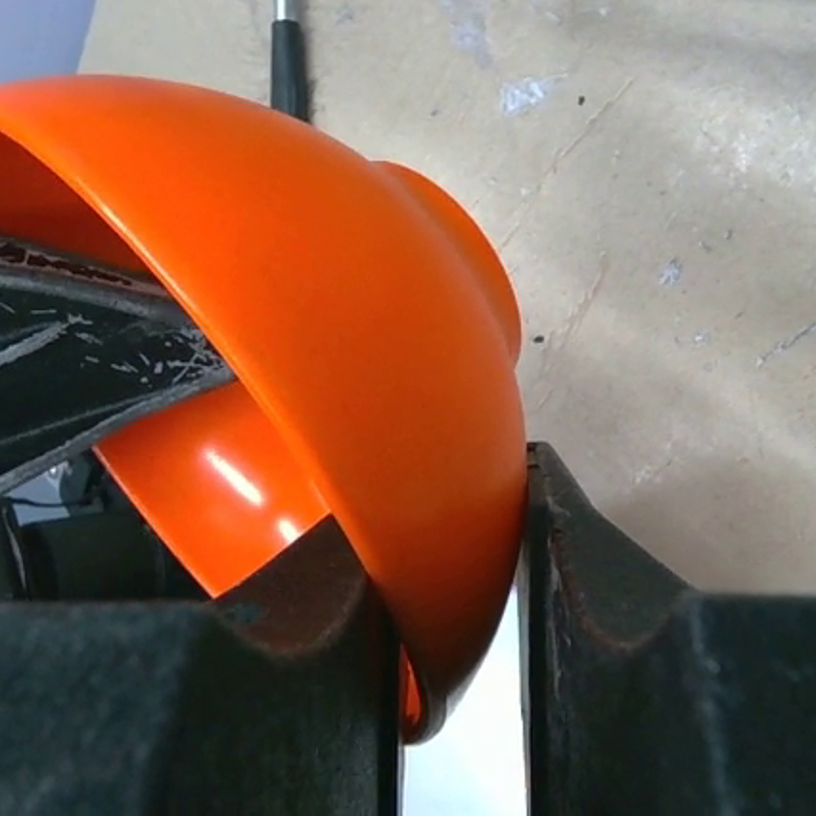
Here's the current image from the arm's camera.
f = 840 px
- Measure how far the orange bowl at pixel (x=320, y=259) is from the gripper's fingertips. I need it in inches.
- The orange bowl is 3 inches away.
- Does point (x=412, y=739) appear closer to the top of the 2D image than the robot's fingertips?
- No.
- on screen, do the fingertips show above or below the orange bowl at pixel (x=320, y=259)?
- The fingertips appear below the orange bowl at pixel (x=320, y=259) in the picture.
